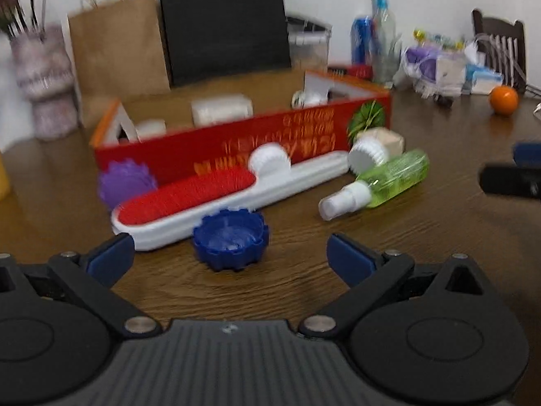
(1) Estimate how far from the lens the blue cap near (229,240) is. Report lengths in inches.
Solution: 8.0
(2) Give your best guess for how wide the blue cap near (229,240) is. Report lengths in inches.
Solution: 2.0
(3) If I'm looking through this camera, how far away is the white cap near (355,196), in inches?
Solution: 9.0
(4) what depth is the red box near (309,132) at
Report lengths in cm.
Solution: 30.8
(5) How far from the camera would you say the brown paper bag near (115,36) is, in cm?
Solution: 58.5
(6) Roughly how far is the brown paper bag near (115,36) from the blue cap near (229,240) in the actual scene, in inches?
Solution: 21.8
